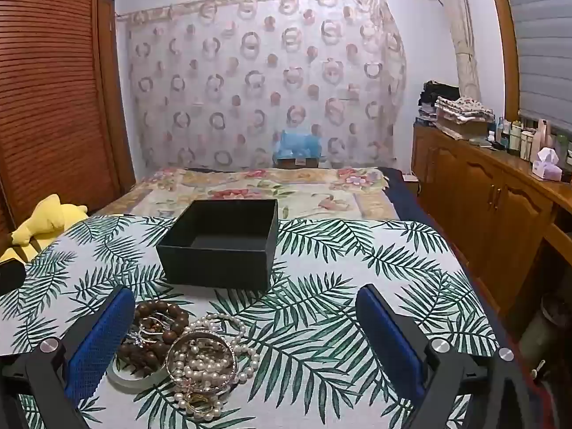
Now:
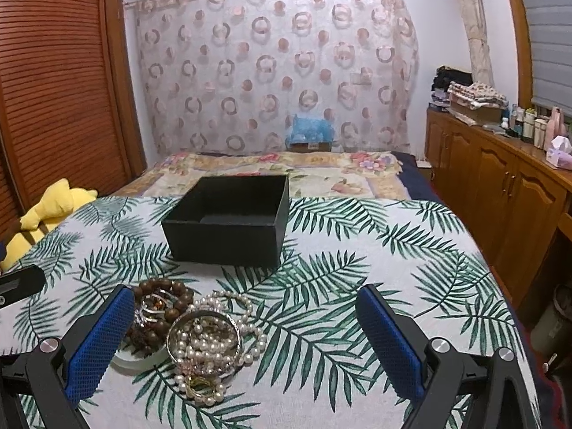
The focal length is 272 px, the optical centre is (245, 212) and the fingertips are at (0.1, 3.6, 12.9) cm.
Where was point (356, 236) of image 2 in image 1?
[342, 258]
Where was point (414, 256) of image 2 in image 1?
[399, 277]
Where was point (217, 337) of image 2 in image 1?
[213, 357]
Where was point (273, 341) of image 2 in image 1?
[265, 360]
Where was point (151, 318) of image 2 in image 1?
[150, 339]
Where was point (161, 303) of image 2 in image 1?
[158, 325]
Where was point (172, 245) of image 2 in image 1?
[166, 268]
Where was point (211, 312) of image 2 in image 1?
[206, 334]
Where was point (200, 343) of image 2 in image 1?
[197, 363]
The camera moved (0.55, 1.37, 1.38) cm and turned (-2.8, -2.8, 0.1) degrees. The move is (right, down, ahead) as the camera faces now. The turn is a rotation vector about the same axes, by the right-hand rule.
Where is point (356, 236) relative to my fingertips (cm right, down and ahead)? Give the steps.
Match in image 1: (342, 258)
Lens distortion: small
Without the rotation = (342, 258) rotated by (2.8, 2.8, -0.1) degrees = (357, 245)
Disparity in y = 245 - 236 = 9 px, too small to triangulate
Estimated depth ≈ 31.7 cm
Right of the camera ≈ 13.7 cm
Down from the camera ≈ 3.1 cm
From the fingertips = (right, down, depth) - fingertips = (13.7, 3.1, 31.7) - (0.1, 3.6, 12.9) = (13.6, -0.5, 18.8) cm
Is that point where the fingertips would close? no
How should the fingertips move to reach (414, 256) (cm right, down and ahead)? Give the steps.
Match in image 1: (399, 277)
Lens distortion: too large to triangulate
Estimated depth ≈ 26.7 cm
Right of the camera ≈ 19.5 cm
Down from the camera ≈ 5.1 cm
From the fingertips = (right, down, depth) - fingertips = (19.5, 5.1, 26.7) - (0.1, 3.6, 12.9) = (19.4, 1.5, 13.8) cm
Is that point where the fingertips would close? no
